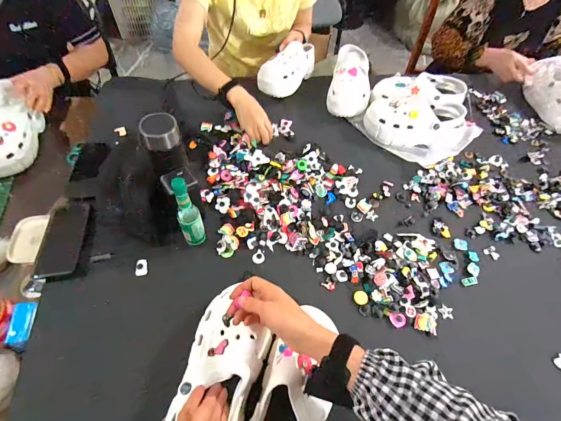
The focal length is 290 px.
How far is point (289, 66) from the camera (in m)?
0.81
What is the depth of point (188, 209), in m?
0.51
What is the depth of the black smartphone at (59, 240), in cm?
57.0
